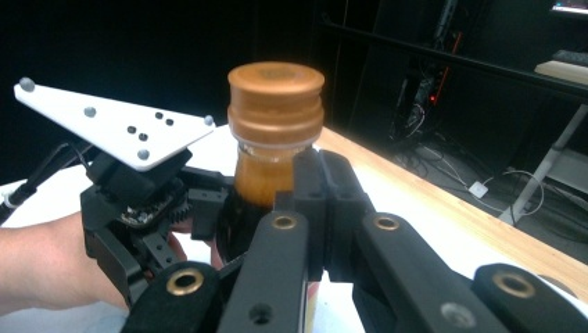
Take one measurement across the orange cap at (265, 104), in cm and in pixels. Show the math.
Actual size: about 3.7 cm
Edge pixels: (230, 104), (321, 104)
Size in the image = 321 - 230 = 91 px
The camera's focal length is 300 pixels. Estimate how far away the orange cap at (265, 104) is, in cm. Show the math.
Depth = focal length * actual size / size in the image = 300 * 3.7 / 91 = 12.2 cm
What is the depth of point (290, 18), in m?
1.238
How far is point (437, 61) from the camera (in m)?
1.024
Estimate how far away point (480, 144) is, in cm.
164.3
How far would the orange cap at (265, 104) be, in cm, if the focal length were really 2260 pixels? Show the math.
Depth = focal length * actual size / size in the image = 2260 * 3.7 / 91 = 91.9 cm
